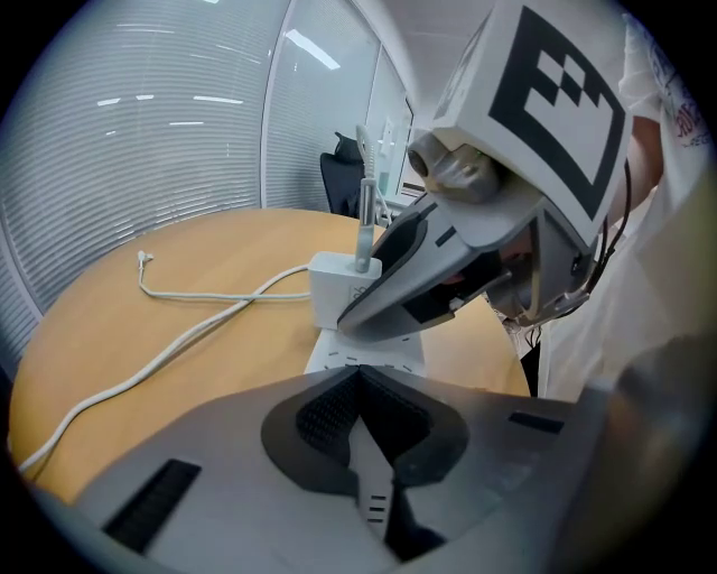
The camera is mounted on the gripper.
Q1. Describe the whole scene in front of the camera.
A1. A grey gripper with dark finger pads reaches over a round wooden table, where another gripper carrying a black-and-white marker is holding a white block-shaped item above a white slotted strip. White cables lie across the table. Behind it are walls with closed blinds and a dark chair, and a person in a white top stands on the right.

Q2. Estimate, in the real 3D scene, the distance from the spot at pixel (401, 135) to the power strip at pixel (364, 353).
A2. about 3183 mm

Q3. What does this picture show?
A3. It shows two grippers at a round wooden table, one of them gripping a white block-shaped item with cables nearby.

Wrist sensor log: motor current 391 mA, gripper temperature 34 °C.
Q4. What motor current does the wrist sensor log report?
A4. The motor current is 391 mA.

